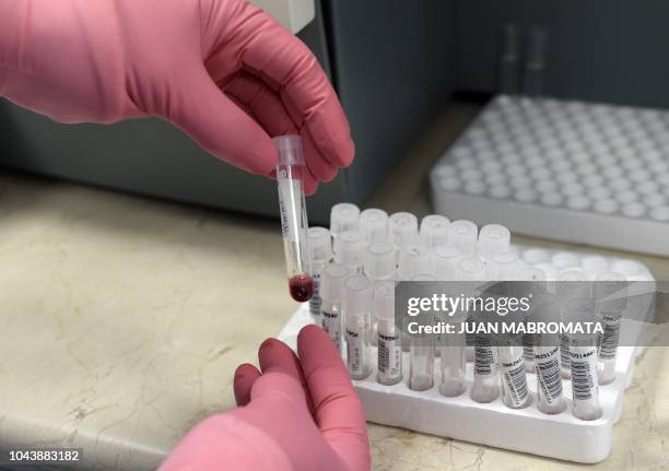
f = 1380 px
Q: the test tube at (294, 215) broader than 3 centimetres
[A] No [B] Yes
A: A
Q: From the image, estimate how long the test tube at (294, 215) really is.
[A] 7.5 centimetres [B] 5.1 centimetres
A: A
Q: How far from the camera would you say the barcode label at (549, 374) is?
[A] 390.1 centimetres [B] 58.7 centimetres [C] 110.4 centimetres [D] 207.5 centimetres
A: B
